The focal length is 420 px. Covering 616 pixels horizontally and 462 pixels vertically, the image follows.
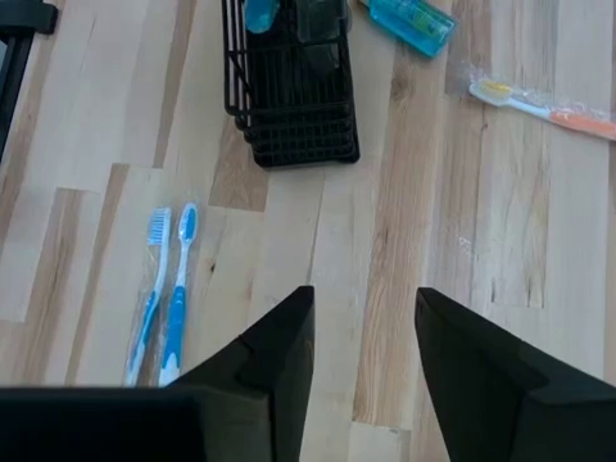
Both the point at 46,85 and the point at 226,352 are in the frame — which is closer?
the point at 226,352

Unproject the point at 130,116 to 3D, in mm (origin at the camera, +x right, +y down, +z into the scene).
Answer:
(-150, -97, 357)

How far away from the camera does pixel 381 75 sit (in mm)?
341

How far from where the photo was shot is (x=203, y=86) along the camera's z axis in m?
0.35

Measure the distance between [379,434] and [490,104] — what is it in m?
0.27

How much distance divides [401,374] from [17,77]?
1.344ft

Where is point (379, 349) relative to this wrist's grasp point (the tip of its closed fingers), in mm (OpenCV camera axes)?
(38, 69, 197)

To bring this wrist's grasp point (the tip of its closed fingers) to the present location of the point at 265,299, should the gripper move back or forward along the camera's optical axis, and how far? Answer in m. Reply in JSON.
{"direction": "forward", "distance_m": 0.212}

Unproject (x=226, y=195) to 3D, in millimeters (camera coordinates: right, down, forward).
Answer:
(-65, -28, 337)

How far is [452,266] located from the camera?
0.31m

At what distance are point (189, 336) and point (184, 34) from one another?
0.26 meters

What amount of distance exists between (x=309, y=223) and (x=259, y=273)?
5.5 centimetres

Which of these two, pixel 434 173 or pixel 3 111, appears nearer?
pixel 434 173

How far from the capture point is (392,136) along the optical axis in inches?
13.05

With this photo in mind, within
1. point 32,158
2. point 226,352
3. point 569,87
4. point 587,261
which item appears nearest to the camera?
point 226,352

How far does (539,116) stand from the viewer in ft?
1.05

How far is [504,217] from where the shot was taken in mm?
312

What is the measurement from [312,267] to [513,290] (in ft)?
0.50

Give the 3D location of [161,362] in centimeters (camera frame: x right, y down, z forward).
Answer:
(-11.1, 9.9, 31.7)

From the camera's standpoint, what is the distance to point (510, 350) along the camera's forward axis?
6.8 centimetres

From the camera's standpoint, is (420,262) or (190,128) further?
(190,128)

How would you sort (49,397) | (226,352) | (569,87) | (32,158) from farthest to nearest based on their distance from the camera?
(32,158), (569,87), (226,352), (49,397)

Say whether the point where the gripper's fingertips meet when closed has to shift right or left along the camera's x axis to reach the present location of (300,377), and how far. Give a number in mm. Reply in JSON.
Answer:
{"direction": "left", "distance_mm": 17}

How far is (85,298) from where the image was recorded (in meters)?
0.33

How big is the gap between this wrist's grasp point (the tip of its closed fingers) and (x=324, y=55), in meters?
0.20

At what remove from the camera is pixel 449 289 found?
1.008 feet
